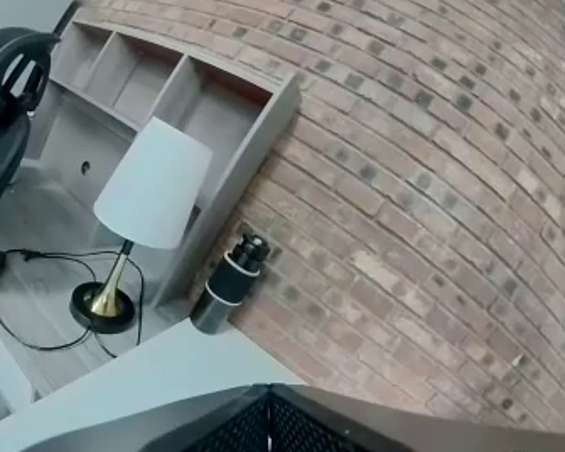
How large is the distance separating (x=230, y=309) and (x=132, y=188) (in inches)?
13.40

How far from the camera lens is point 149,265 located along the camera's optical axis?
0.669m

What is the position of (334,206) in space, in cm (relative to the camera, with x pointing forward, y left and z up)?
(60.9, -12.5, 4.8)

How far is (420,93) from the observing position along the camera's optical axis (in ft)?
1.872

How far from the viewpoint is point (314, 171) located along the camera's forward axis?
0.621m

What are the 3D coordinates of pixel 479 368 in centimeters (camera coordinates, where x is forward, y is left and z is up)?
(51.5, -52.7, -35.3)

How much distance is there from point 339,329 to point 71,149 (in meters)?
1.072

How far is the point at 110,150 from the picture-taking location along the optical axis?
715mm

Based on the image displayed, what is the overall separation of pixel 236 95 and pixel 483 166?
63.3cm

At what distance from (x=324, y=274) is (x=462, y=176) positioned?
411 mm

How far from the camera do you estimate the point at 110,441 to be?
0.047m

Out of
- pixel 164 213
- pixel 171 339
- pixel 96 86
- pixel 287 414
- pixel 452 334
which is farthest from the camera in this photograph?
pixel 96 86

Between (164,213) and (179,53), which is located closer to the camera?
(164,213)

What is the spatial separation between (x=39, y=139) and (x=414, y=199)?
1274 millimetres

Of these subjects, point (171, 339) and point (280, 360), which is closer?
point (171, 339)

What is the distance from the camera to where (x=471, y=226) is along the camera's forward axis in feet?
1.770

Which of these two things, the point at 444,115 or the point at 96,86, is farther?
the point at 96,86

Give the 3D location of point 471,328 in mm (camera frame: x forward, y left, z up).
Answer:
(528, -477, -239)

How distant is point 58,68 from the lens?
0.662 meters

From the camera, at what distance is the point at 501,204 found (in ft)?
1.718

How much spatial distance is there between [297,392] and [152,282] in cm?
65.2

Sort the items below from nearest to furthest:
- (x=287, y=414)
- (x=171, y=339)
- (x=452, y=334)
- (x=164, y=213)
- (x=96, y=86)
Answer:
(x=287, y=414)
(x=164, y=213)
(x=171, y=339)
(x=452, y=334)
(x=96, y=86)

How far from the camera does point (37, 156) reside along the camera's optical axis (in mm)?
760
